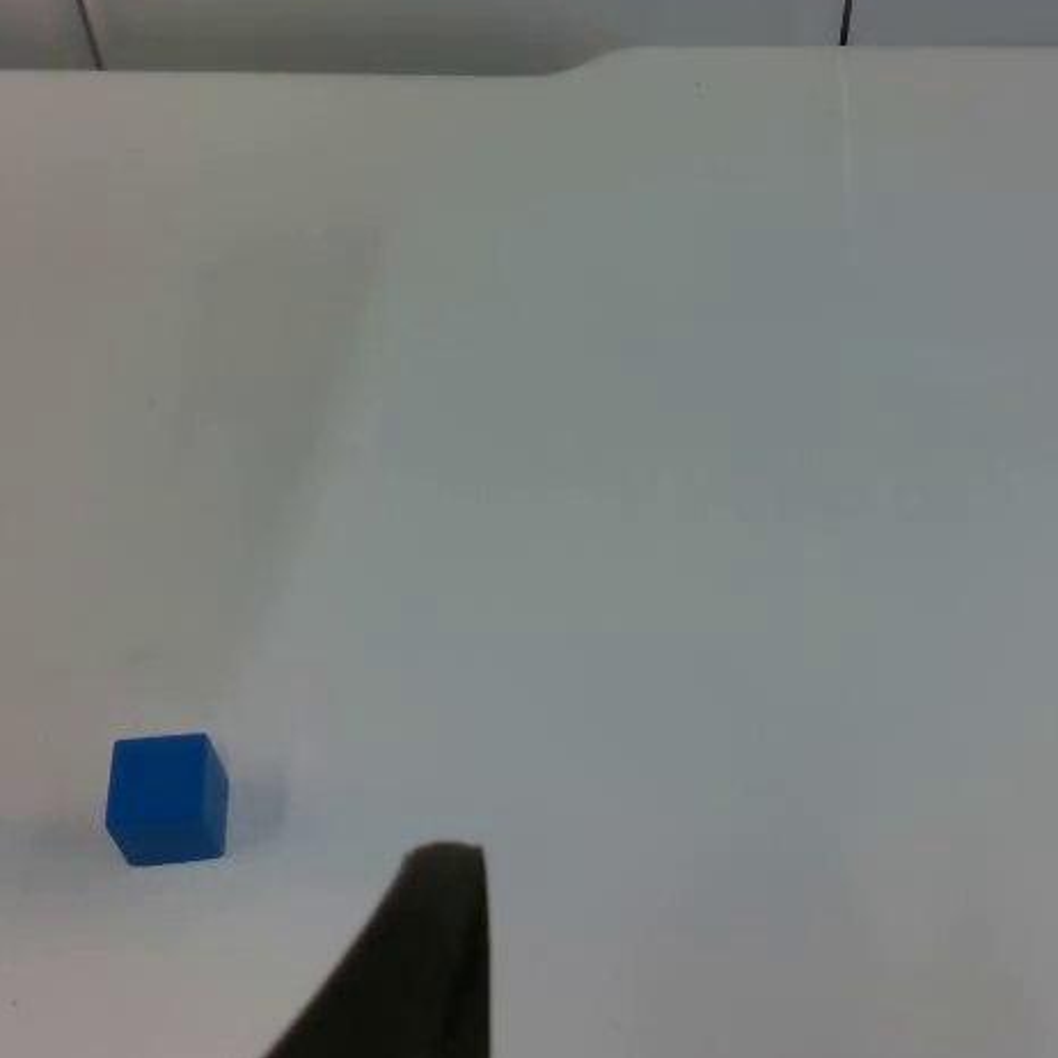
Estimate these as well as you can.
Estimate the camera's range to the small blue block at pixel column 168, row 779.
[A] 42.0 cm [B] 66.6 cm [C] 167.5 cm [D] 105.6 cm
[A] 42.0 cm
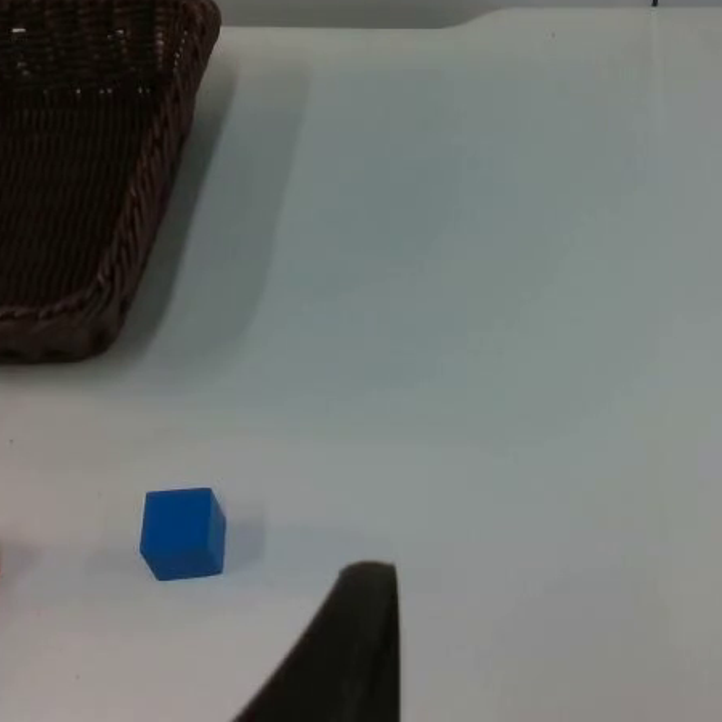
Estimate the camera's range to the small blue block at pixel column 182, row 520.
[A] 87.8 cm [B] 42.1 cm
[B] 42.1 cm
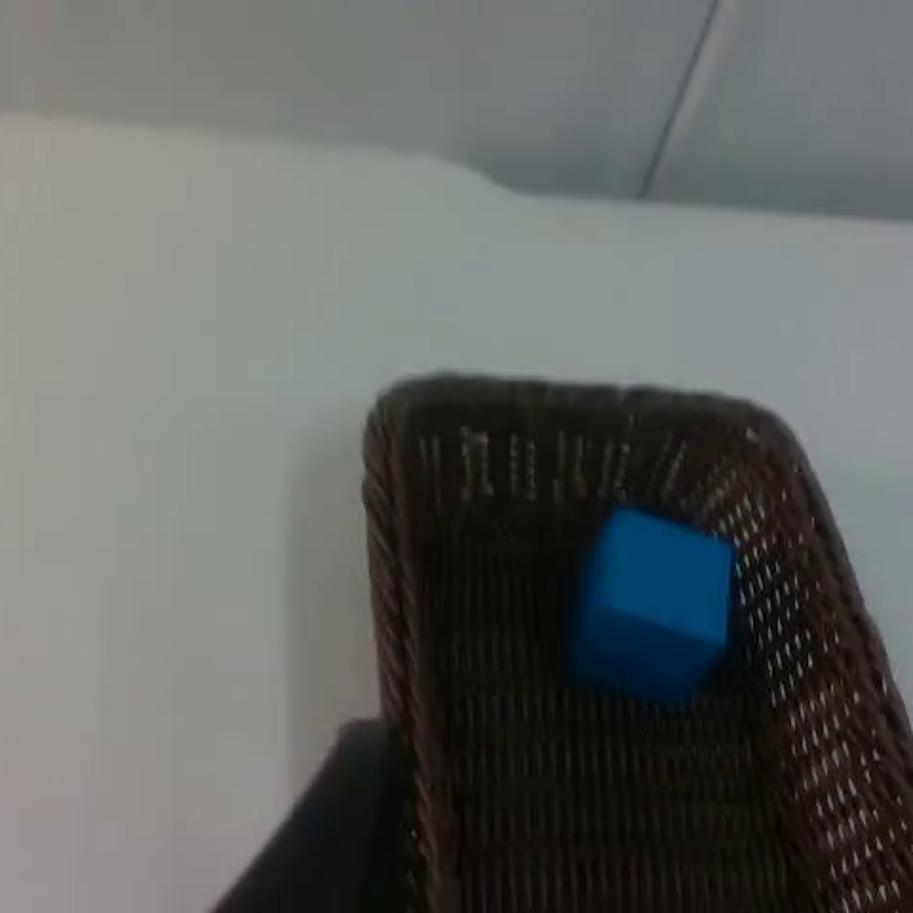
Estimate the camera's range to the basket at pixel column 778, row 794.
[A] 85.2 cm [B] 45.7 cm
[B] 45.7 cm
